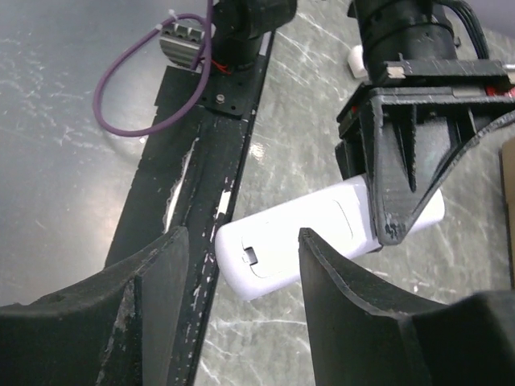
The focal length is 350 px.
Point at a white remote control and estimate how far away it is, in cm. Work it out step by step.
Location: (257, 240)
Opposite edges: (220, 268), (368, 214)
Size in the image = sqrt((368 - 220)^2 + (268 - 214)^2) = 158 px
Actual size ≈ 9.0 cm
Distance = focal length * actual size / size in the image = 350 * 9.0 / 158 = 19.9 cm
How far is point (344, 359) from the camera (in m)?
0.070
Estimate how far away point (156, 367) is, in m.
0.099
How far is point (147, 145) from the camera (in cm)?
42.8
